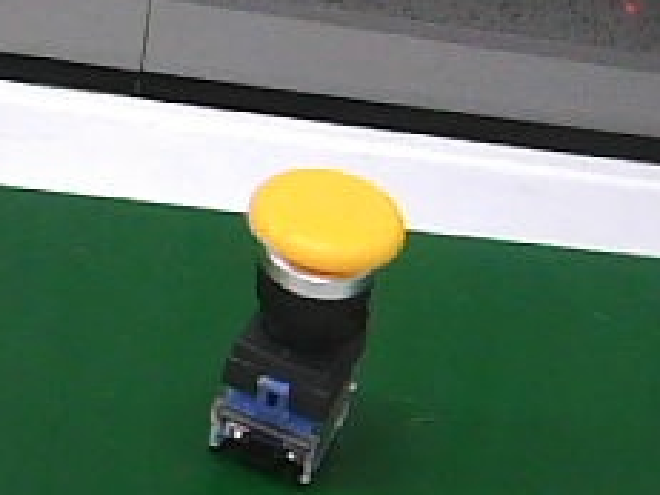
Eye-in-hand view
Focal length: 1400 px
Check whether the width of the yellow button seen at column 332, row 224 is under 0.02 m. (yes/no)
No.

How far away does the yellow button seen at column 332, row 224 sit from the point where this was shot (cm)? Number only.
32.8

